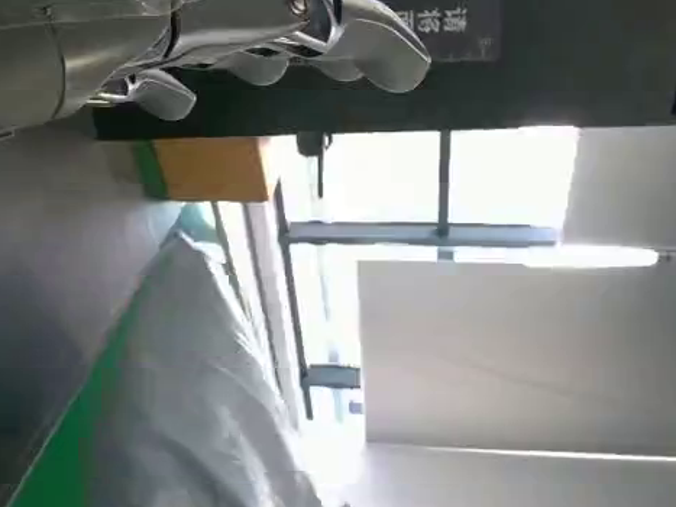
the cardboard box located at 206,167 distance from lens (m): 0.66
Distance (the point at 65,500, the point at 588,219) (m): 3.18
estimated depth of the point at 436,448 (m): 4.23
